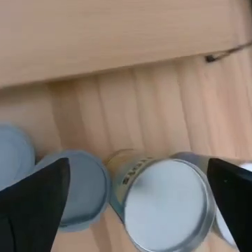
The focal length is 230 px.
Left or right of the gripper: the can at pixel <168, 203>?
Right.

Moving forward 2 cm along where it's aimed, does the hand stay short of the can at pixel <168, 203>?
Yep.

